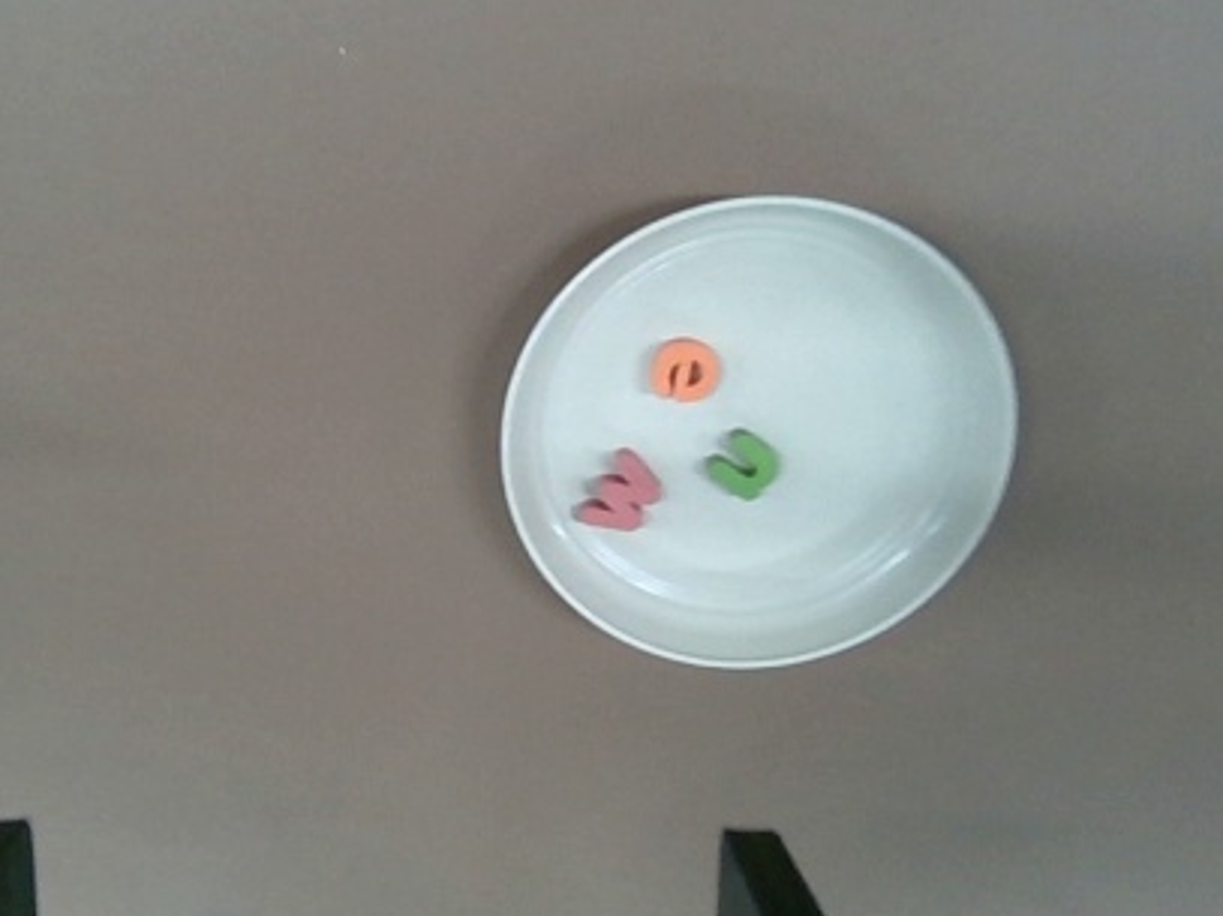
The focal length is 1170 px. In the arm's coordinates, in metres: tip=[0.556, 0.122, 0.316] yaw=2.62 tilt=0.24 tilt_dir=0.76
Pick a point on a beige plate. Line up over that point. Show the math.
Beige plate: pixel (918, 560)
Going straight down, the gripper lands at: (482, 310)
Offset right in the picture ≈ 0.180 m
Offset up in the picture ≈ -0.100 m
Picture right, in the arm's axes = (cos(yaw), sin(yaw)) = (cos(2.62), sin(2.62)) = (-0.867, 0.498)
Picture up, in the arm's axes = (-sin(yaw), cos(yaw)) = (-0.498, -0.867)
Move = offset right × picture right + offset up × picture up = 0.180 × (-0.867, 0.498) + (-0.100) × (-0.498, -0.867) = (-0.106, 0.176) m
Target = tip + move = (0.556, 0.122) + (-0.106, 0.176) = (0.450, 0.298) m
Length of the move = √((-0.106)² + 0.176²) = 0.205 m
Lined up already (within 0.02 m)? 0.205 ≥ 0.02, so no
